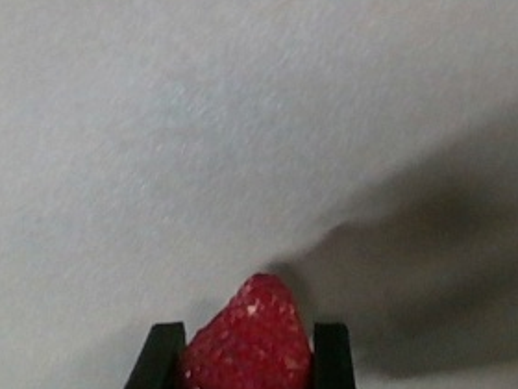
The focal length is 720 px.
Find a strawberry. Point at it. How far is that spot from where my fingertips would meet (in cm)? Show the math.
Where the fingertips would meet: at (249, 362), depth ≈ 16.4 cm
Strawberry: at (245, 367), depth ≈ 13.4 cm
Ahead = object depth - fingertip depth = 13.4 - 16.4 = -3.0 cm
Right of the fingertips ≈ 0.1 cm
Down from the fingertips ≈ -1.0 cm
Distance = √(ahead² + right² + down²) = √((-3.0)² + 0.1² + (-1.0)²) = 3.2 cm
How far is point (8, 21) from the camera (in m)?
0.176
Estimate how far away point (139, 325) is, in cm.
18.4
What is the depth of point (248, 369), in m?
0.134
